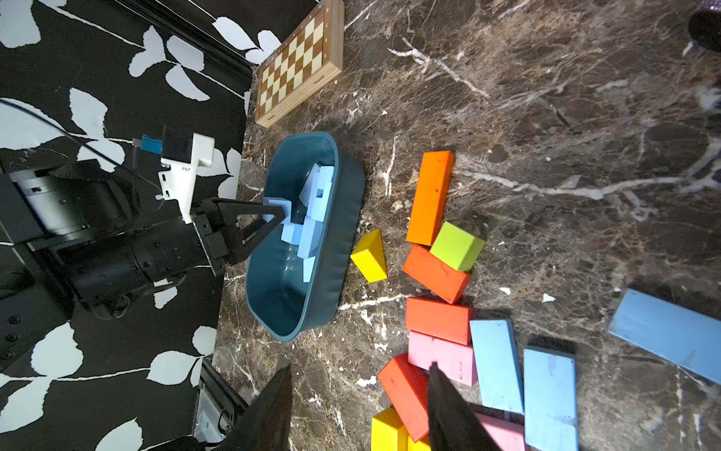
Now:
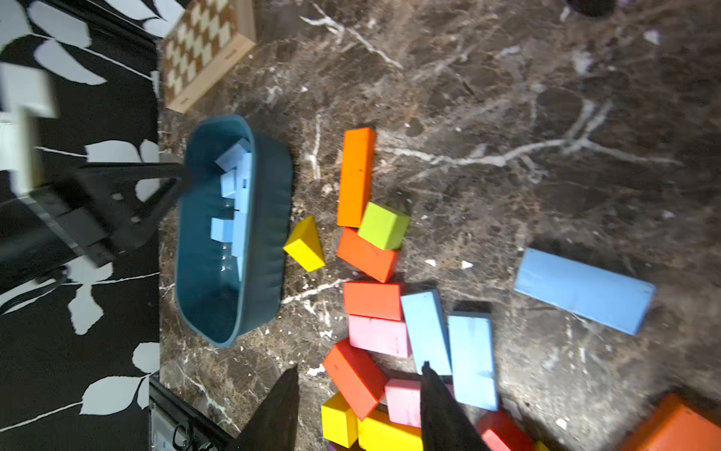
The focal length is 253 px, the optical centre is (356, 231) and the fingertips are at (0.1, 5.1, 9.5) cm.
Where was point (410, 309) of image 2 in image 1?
[478, 335]
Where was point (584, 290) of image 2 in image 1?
[704, 346]
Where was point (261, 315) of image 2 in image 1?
[320, 317]
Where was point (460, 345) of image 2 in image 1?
[535, 383]
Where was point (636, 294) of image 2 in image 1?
out of view
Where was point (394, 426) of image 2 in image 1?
out of view
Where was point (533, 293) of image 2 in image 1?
[633, 340]
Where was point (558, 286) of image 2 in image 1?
[668, 336]
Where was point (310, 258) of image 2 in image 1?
[374, 269]
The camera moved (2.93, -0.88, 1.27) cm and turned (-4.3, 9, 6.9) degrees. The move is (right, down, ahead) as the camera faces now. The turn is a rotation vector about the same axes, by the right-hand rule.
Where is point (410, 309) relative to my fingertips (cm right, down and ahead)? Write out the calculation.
In image 1: (478, 335)
Lens distortion: small
With the camera's turn undone = (478, 335) rotated by (4.3, -9, -6.9) degrees = (439, 296)
Shift in x = 439 - 410 = 29 px
Pixels from centre = 439 - 356 = 83 px
Depth = (focal length * move right - pixels from centre * move ahead) / shift = (253 * 2.93 - 83 * 1.27) / 29 = (741.29 - 105.41) / 29 = 635.88 / 29 = 21.9 cm
Right of the camera: about 4.6 cm
Down from the camera: about 6.3 cm
From the fingertips = (right, down, depth) - fingertips = (4.6, 6.3, 21.9) - (0.1, 5.1, 9.5) = (4.5, 1.2, 12.4) cm
Between the fingers? no
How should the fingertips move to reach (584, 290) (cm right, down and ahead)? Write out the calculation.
In image 1: (704, 346)
Lens distortion: small
With the camera's turn undone = (704, 346) rotated by (4.3, -9, -6.9) degrees = (611, 275)
Shift in x = 611 - 584 = 27 px
Pixels from centre = 611 - 356 = 255 px
Depth = (focal length * move right - pixels from centre * move ahead) / shift = (253 * 2.93 - 255 * 1.27) / 27 = (741.29 - 323.85) / 27 = 417.44 / 27 = 15.5 cm
Right of the camera: about 14.0 cm
Down from the camera: about 3.3 cm
From the fingertips = (right, down, depth) - fingertips = (14.0, 3.3, 15.5) - (0.1, 5.1, 9.5) = (13.9, -1.8, 6.0) cm
Between the fingers? no
